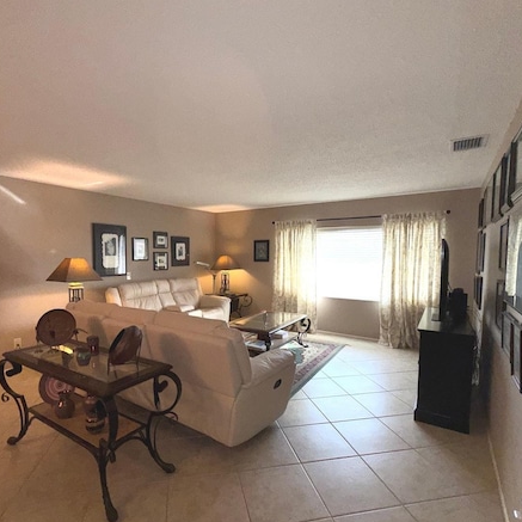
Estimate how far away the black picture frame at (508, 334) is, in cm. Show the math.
Endpoints: (508, 311), (507, 355)
Actual size ≈ 24.5 cm
Apparent size = sqrt((508 - 507)^2 + (355 - 311)^2) = 44 px
Focal length ≈ 310 px
Distance from the camera = focal length * actual size / apparent size = 310 * 24.5 / 44 = 172.6 cm
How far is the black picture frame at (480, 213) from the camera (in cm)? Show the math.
Endpoints: (481, 199), (480, 228)
Actual size ≈ 36.5 cm
Apparent size = sqrt((481 - 480)^2 + (228 - 199)^2) = 29 px
Distance from the camera = focal length * actual size / apparent size = 310 * 36.5 / 29 = 390.2 cm
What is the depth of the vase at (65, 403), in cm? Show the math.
Endpoints: (64, 391), (64, 419)
Actual size ≈ 19.2 cm
Apparent size = 419 - 391 = 28 px
Distance from the camera = focal length * actual size / apparent size = 310 * 19.2 / 28 = 212.6 cm
